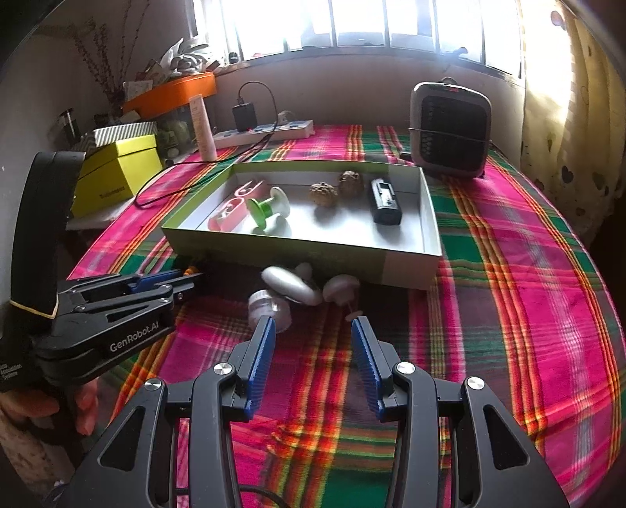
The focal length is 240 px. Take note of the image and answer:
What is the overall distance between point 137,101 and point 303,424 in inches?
30.63

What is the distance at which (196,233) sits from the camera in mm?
187

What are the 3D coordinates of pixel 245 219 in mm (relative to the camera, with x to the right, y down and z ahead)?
(-70, -47, 252)

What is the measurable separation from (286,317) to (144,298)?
0.09 m

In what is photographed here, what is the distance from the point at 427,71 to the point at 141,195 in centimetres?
72.7

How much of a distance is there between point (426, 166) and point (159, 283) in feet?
1.13

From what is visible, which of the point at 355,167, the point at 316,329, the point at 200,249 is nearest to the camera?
the point at 316,329

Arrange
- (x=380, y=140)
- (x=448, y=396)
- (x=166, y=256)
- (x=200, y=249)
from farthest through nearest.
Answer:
(x=380, y=140) → (x=166, y=256) → (x=200, y=249) → (x=448, y=396)

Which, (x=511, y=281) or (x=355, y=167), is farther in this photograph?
(x=355, y=167)

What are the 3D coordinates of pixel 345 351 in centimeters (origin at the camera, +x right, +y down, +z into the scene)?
(2.1, 5.5, 14.1)

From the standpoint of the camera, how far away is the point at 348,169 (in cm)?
26.2

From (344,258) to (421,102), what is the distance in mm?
250

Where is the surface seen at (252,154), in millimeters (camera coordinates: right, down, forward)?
(-110, -202, 412)

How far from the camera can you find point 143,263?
0.23 meters

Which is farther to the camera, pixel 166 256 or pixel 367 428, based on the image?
pixel 166 256

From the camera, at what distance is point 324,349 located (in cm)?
14.4

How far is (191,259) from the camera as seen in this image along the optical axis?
217 millimetres

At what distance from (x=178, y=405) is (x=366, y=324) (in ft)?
0.28

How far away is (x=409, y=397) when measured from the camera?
64mm

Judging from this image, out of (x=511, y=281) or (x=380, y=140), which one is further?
(x=380, y=140)

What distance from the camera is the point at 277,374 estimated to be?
135 millimetres

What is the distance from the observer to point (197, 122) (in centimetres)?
37.1

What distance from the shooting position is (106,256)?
9.87 inches
